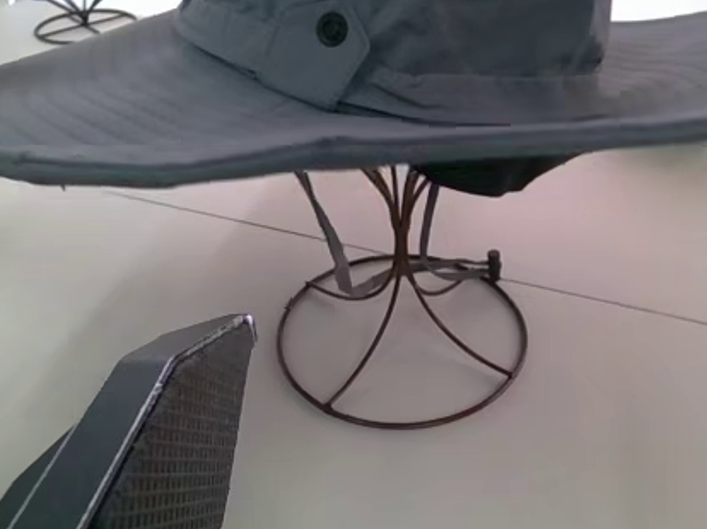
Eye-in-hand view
Prompt: The point at (x=311, y=272) farther than the point at (x=195, y=517) by?
Response: 0.352 m.

Prompt: The point at (x=270, y=383) farther than the point at (x=135, y=98) by?
Response: 0.158 m.

Prompt: Give the 3D distance separating the point at (x=518, y=337) and the point at (x=270, y=383).
Response: 0.140 m.

